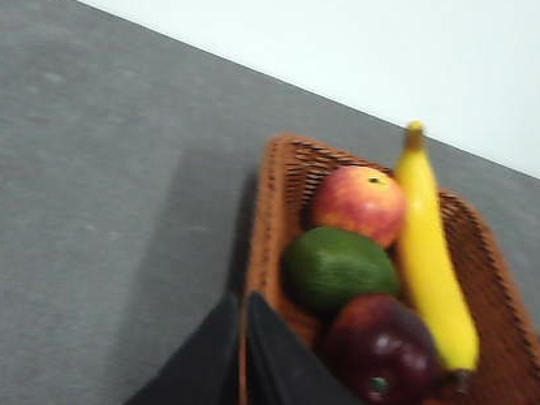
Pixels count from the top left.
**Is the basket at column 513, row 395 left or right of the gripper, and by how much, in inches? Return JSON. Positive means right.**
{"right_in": 6}

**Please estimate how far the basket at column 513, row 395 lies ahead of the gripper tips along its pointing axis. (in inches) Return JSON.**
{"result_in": 7}

